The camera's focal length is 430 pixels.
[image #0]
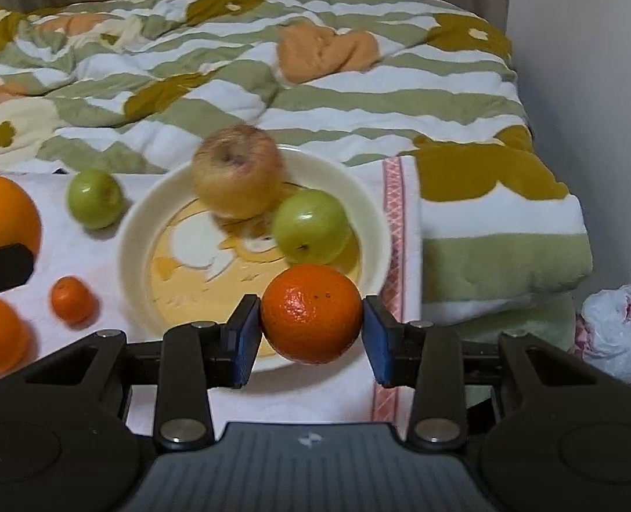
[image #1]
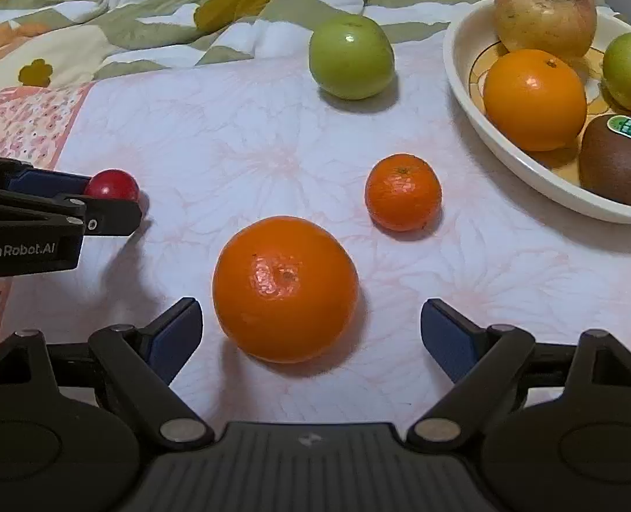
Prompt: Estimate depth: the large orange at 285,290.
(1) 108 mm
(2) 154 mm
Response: 2

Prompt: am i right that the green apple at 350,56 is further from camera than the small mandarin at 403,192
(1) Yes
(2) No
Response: 1

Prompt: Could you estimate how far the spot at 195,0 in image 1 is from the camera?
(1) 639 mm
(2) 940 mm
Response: 1

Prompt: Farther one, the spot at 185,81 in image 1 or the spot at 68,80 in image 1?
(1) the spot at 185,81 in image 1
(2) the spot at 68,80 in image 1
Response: 2

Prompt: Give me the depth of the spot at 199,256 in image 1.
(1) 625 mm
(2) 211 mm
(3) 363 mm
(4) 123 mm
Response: 2

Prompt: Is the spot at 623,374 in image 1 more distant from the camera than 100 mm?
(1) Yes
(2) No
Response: 2

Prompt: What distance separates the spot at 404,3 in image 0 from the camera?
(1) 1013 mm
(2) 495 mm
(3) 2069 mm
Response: 1

